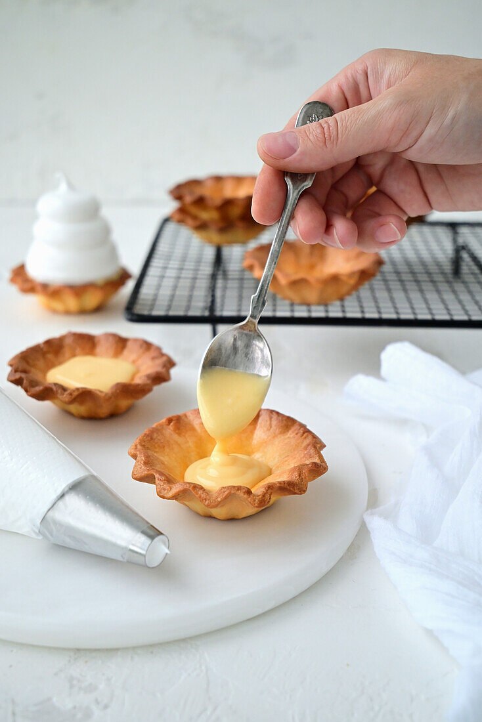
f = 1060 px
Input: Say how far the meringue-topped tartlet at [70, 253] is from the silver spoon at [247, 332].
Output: 227 mm
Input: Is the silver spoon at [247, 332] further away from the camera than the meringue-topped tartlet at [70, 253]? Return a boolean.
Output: False
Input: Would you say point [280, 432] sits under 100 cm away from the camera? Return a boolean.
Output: True
